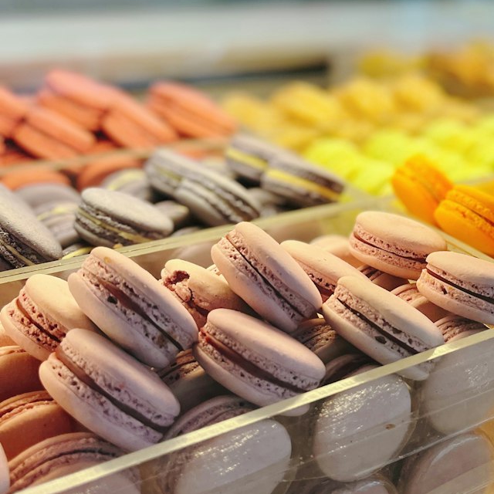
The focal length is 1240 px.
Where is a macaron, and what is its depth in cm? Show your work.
Pixel: (108, 390)
Edges: (52, 352), (167, 430)
Apparent size = sqrt((167 - 52)^2 + (430 - 352)^2) = 139 px
Real size ≈ 4.5 cm
Depth = focal length * real size / apparent size = 1240 * 4.5 / 139 = 40.1 cm
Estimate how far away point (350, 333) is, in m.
0.44
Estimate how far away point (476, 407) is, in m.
0.47
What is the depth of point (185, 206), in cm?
60.0
